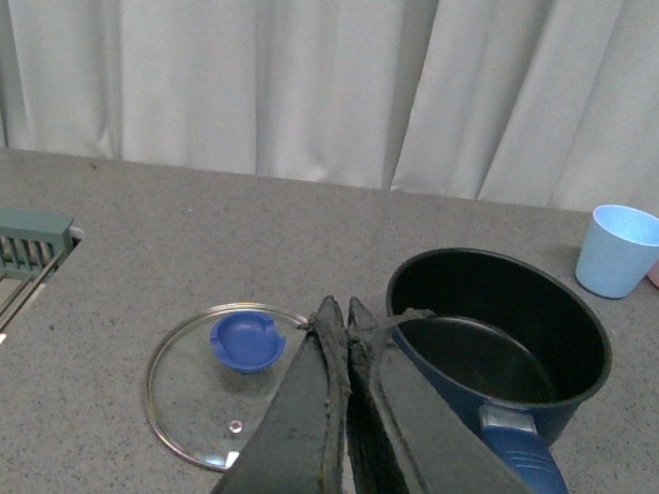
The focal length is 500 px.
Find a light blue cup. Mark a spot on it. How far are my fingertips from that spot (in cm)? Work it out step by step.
Where the fingertips would meet: pixel (338, 313), depth ≈ 10.2 cm
Light blue cup: pixel (627, 240), depth ≈ 49.8 cm
Forward = object depth − fingertip depth = 49.8 − 10.2 = 39.6 cm
Right of the fingertips ≈ 33.1 cm
Down from the fingertips ≈ -0.1 cm
Distance = √(forward² + right² + down²) = √(39.6² + 33.1² + (-0.1)²) = 51.6 cm
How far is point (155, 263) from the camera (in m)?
0.555
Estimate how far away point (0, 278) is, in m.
0.631
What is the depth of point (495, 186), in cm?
69.9
